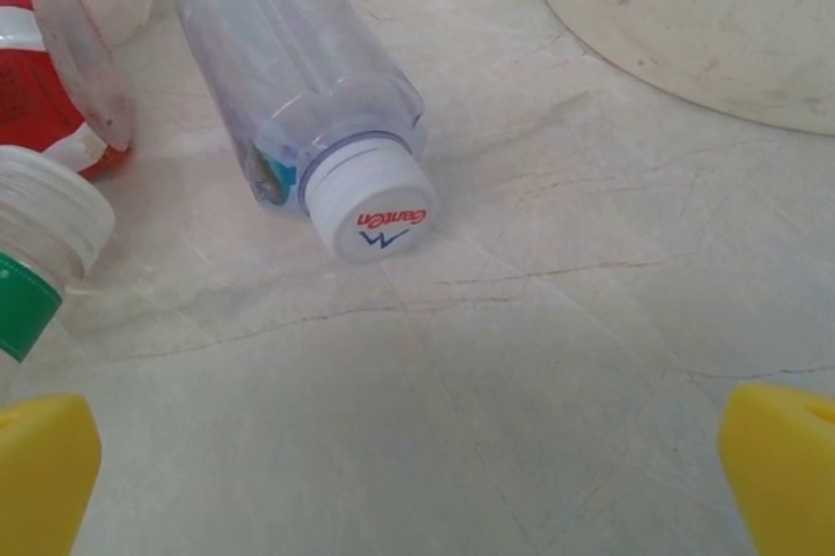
The longer of the white cap at x=368, y=196 and the blue-labelled bottle in real life is the blue-labelled bottle.
The white cap at x=368, y=196 reaches the blue-labelled bottle at x=319, y=109 after moving, by the camera's directions, 0.5 in to the left, 0.9 in up and 0.4 in forward.
